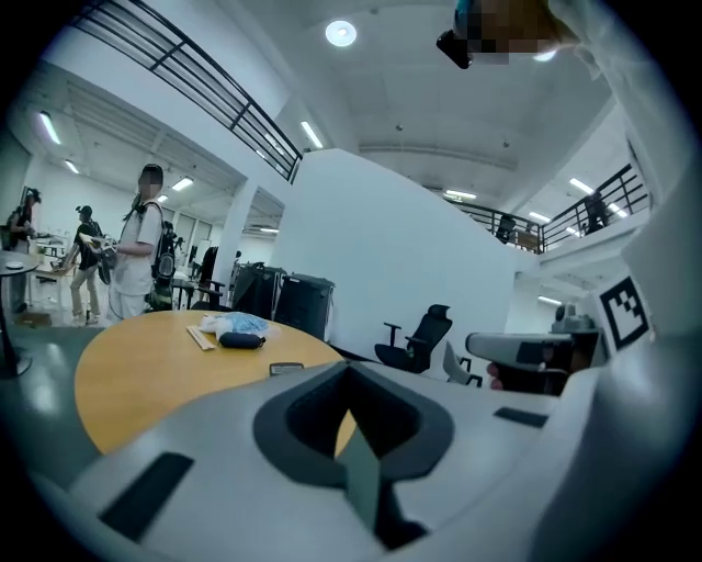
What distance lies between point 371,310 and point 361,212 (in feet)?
4.695

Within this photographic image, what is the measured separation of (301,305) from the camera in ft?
5.678

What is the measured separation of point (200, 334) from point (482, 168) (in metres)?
7.217

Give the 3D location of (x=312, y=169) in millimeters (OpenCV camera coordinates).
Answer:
(-725, -2099, 2739)

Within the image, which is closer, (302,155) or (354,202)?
(354,202)

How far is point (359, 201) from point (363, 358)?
228.6 centimetres

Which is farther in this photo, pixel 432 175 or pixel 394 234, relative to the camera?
pixel 432 175

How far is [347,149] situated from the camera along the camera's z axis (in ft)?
14.061

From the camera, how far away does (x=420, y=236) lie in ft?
6.897

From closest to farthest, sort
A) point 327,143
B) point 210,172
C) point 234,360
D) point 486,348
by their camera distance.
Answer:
1. point 486,348
2. point 234,360
3. point 210,172
4. point 327,143

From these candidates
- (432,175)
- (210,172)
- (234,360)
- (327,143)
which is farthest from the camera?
(432,175)

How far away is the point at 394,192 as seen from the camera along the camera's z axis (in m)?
2.262

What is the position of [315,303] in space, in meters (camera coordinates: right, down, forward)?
(-0.380, 0.244, 1.753)

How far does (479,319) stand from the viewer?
5.844 ft

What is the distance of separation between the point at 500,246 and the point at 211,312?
10.075 feet

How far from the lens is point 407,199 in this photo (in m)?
2.198

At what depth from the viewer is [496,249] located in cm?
179.7

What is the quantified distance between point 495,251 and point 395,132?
4549 mm

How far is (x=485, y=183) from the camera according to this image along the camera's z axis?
4569mm

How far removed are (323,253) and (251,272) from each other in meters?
1.116

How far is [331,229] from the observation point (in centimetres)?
246.5

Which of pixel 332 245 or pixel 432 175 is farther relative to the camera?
pixel 432 175

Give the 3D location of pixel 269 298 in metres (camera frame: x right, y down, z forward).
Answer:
(-1.090, 0.230, 2.087)
